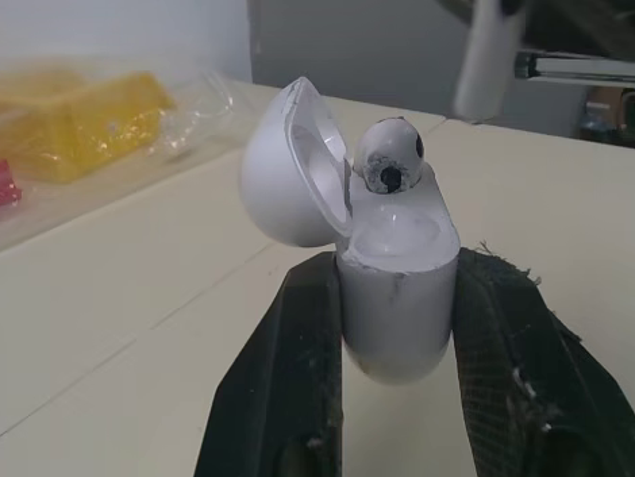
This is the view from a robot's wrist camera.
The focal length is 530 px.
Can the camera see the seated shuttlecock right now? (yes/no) no
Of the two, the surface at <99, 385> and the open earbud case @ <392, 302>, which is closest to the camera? open earbud case @ <392, 302>
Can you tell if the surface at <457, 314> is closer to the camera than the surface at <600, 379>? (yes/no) no
